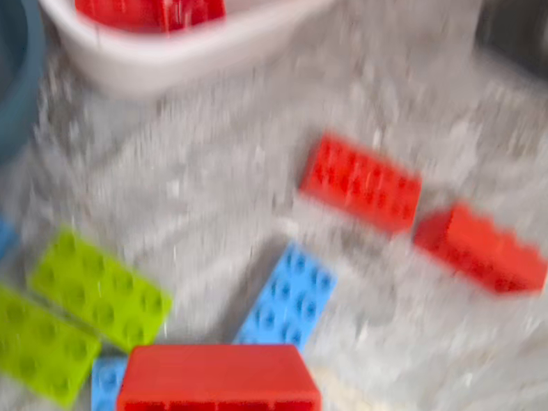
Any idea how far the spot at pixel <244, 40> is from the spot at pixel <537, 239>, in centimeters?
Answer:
~22.6 centimeters
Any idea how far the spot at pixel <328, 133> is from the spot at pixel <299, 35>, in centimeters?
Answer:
~7.0 centimeters
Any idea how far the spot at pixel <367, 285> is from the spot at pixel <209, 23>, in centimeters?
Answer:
~16.0 centimeters
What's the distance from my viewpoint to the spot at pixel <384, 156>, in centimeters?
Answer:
I'd estimate 30.3 centimeters.
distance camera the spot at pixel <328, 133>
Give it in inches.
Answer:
10.8 inches.
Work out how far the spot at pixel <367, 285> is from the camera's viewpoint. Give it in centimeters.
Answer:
Around 27.8 centimeters.
